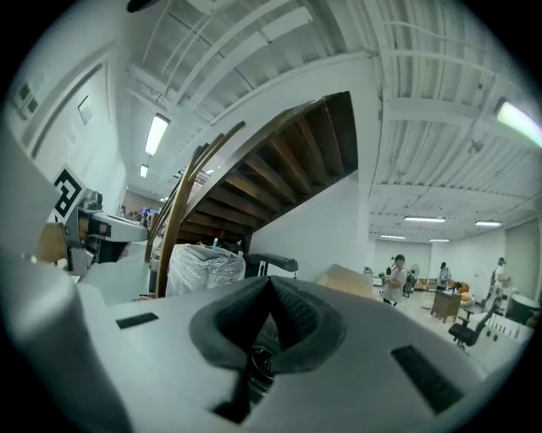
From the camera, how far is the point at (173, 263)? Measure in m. Around 0.947 m
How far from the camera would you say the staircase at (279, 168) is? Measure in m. Around 1.353 m
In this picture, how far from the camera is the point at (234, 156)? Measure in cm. Around 107.5 cm
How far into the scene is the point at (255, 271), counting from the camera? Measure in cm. Around 149.6 cm
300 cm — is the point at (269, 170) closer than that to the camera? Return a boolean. True
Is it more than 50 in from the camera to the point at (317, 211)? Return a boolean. True
